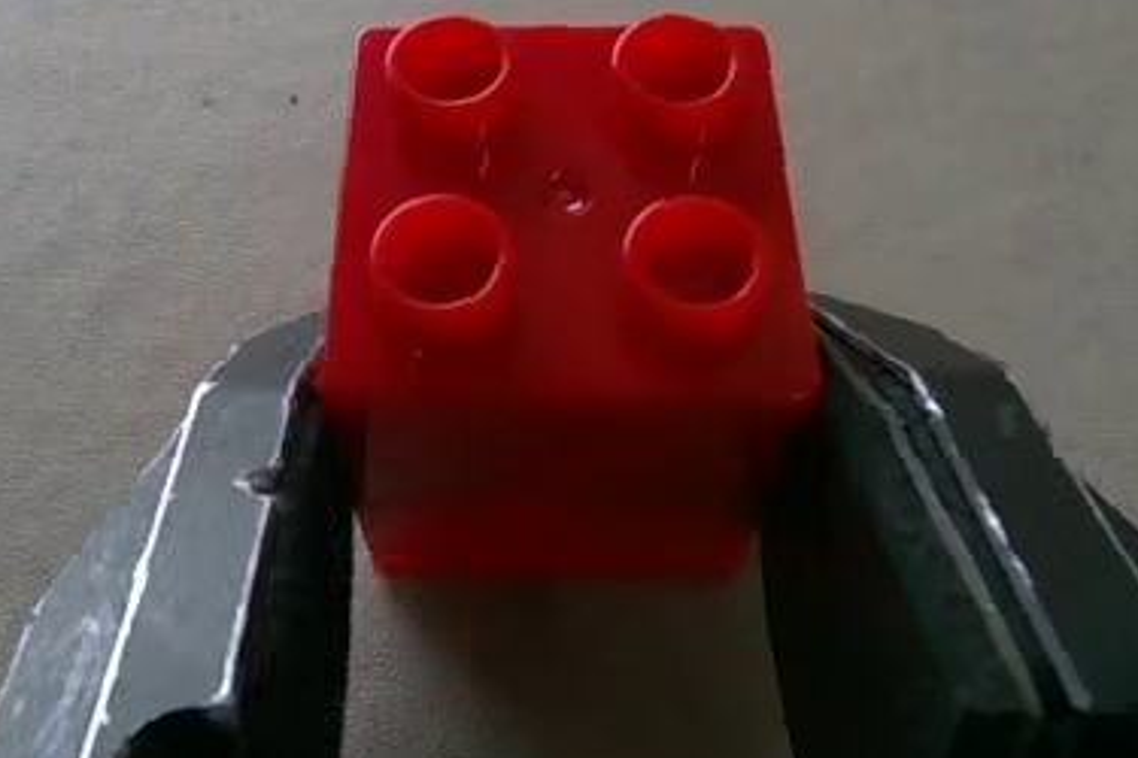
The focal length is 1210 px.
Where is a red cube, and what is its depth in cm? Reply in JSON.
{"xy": [562, 289], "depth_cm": 7.8}
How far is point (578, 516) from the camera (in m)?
0.09
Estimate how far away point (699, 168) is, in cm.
8.4
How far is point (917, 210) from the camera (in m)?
0.12
